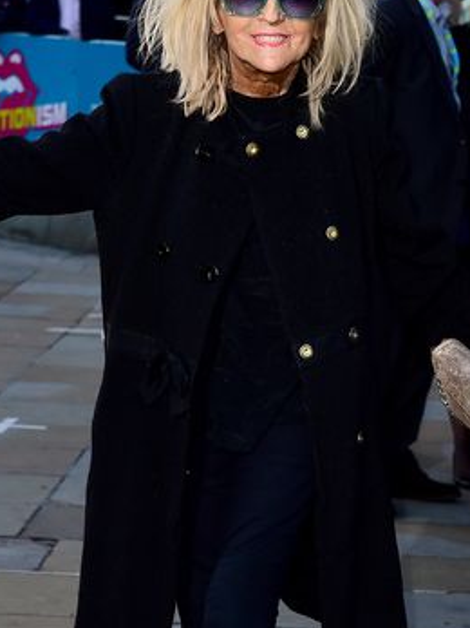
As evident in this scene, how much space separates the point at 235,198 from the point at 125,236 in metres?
0.20

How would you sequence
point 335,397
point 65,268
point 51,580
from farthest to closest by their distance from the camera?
point 65,268, point 51,580, point 335,397

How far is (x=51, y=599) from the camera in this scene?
6.53 m

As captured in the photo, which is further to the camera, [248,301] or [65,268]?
[65,268]

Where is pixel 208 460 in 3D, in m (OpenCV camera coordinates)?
(-0.04, 0.24, 4.01)

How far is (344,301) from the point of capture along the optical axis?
3.96 m

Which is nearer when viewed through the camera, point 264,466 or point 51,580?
point 264,466

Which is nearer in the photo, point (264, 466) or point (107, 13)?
point (264, 466)

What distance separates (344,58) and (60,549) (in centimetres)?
343

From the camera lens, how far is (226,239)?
3941 millimetres

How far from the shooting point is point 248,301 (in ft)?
13.0

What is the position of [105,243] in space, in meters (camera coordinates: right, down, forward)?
(-0.21, -0.12, 4.04)

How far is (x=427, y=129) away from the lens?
7433mm

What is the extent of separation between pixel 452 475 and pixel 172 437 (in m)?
4.57

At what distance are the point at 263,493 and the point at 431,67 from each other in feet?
12.2

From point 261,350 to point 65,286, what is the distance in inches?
374

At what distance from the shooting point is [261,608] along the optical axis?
3959 mm

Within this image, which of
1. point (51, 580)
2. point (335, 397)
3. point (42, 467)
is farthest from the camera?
point (42, 467)

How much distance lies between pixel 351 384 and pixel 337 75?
0.52 metres

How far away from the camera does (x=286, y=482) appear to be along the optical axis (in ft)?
13.0

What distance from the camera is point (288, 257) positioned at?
394 centimetres

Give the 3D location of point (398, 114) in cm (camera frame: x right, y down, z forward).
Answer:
(50, -60, 743)

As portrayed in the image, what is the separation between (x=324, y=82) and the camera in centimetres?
398
